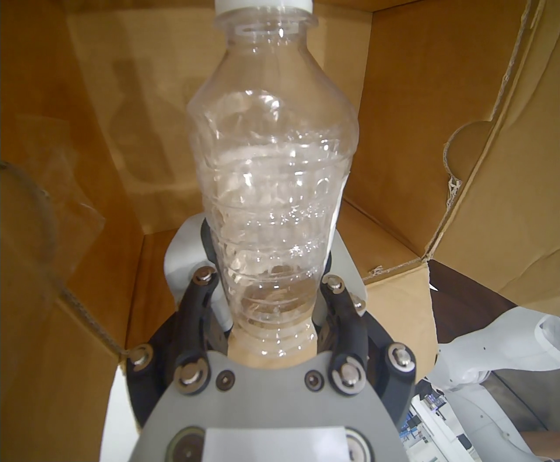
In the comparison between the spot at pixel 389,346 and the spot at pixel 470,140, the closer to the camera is the spot at pixel 389,346.
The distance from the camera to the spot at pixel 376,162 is 25.6 cm.
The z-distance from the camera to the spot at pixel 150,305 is 17.6 cm.
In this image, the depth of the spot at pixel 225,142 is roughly 6.6 cm.
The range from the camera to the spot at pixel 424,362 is 22.0 cm.
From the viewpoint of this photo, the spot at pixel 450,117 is 16.9 cm away.
